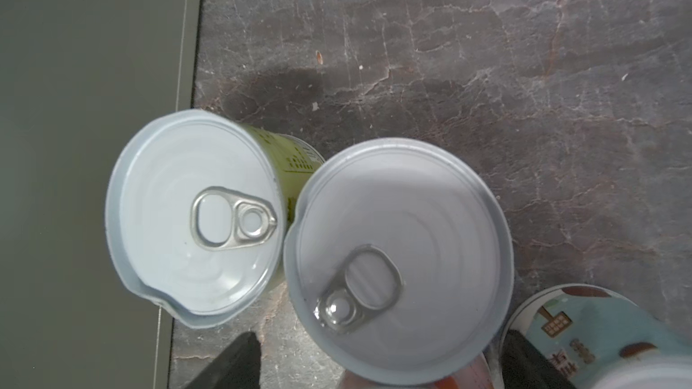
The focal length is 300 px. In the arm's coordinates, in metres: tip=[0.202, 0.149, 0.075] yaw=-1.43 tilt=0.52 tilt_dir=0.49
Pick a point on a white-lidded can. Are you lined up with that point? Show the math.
White-lidded can: pixel (206, 180)
Where the gripper would land: (380, 344)
Error right in the image: about -0.066 m
Error up in the image: about 0.051 m
Image right, in the arm's axes = (cos(yaw), sin(yaw)) = (cos(-1.43), sin(-1.43)) = (0.140, -0.990)
Image up, in the arm's axes = (-sin(yaw), cos(yaw)) = (0.990, 0.140)
Move = error right * image right + error up * image up = -0.066 * (0.140, -0.990) + 0.051 * (0.990, 0.140) = (0.041, 0.072) m
Target = tip + move = (0.202, 0.149) + (0.041, 0.072) = (0.243, 0.221) m
Distance to move = sqrt(0.041^2 + 0.072^2) = 0.083 m
Lined up (within 0.02 m)? 0.083 >= 0.02, so no
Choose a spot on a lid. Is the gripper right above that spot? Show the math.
Lid: pixel (398, 264)
Where the gripper would land: (380, 344)
Error right in the image: about 0.005 m
Error up in the image: about 0.024 m
Image right, in the arm's axes = (cos(yaw), sin(yaw)) = (cos(-1.43), sin(-1.43)) = (0.140, -0.990)
Image up, in the arm's axes = (-sin(yaw), cos(yaw)) = (0.990, 0.140)
Move = error right * image right + error up * image up = 0.005 * (0.140, -0.990) + 0.024 * (0.990, 0.140) = (0.024, -0.002) m
Target = tip + move = (0.202, 0.149) + (0.024, -0.002) = (0.226, 0.147) m
Distance to move = sqrt(0.024^2 + (-0.002)^2) = 0.024 m
Lined up (within 0.02 m)? 0.024 >= 0.02, so no
